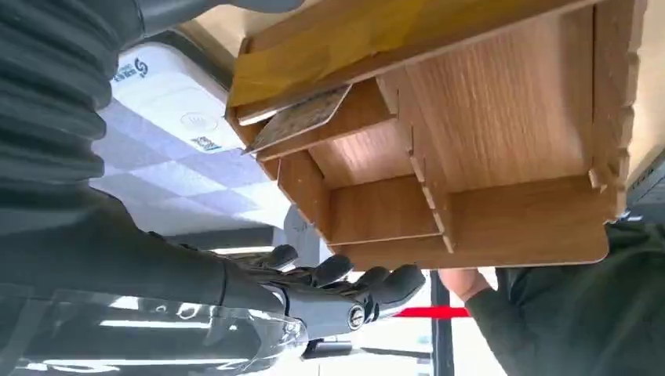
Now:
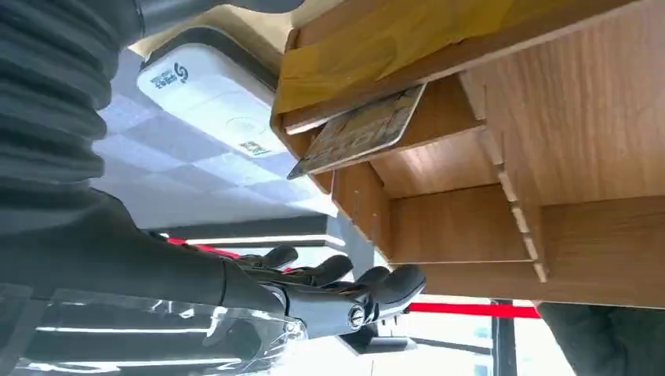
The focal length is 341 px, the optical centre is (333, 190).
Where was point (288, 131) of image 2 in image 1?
[240, 122]
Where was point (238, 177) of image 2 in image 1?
[181, 188]
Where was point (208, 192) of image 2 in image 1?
[147, 203]
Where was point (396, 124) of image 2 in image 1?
[327, 111]
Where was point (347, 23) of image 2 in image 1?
[291, 35]
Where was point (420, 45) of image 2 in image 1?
[347, 54]
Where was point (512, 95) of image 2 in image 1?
[421, 100]
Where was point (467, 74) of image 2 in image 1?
[381, 77]
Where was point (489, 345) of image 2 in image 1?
[430, 350]
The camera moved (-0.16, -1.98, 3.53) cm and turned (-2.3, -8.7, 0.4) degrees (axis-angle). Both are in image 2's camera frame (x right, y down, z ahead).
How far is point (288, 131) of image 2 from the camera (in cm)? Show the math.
Same point in image 1: (240, 122)
Lens distortion: small
Corrected for the turn = (240, 122) rotated by (2.3, 8.7, -0.4) degrees = (293, 110)
Parallax in y = 110 − 131 = -21 px
Pixels from centre = 110 − 190 = -80 px
Depth = (focal length × move down − pixels from centre × move ahead) ÷ parallax = (341 × (-1.98) − (-80) × 3.53) ÷ (-21) = (-675.18 − (-282.4)) ÷ (-21) = -392.78 ÷ (-21) = 18.7 cm
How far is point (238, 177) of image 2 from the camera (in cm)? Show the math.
Same point in image 1: (181, 188)
Lens distortion: small
Corrected for the turn = (181, 188) rotated by (2.3, 8.7, -0.4) degrees = (239, 176)
Parallax in x = 239 − 238 = 1 px, too small to triangulate
Depth ≈ 260.9 cm
